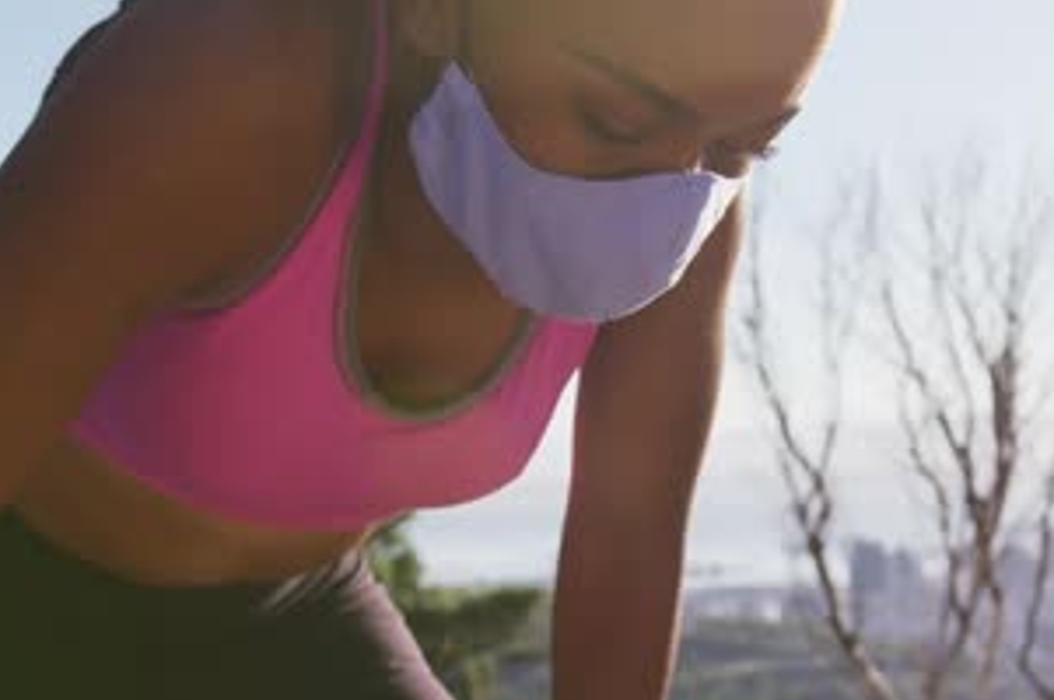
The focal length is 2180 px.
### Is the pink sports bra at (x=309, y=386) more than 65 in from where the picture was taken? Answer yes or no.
No

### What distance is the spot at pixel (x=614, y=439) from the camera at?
133.3 cm

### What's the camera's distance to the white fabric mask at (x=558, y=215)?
109.8 cm

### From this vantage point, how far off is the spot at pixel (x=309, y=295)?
104.2 cm

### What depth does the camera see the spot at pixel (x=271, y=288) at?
102.9 cm

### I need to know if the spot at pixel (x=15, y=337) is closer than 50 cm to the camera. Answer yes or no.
No

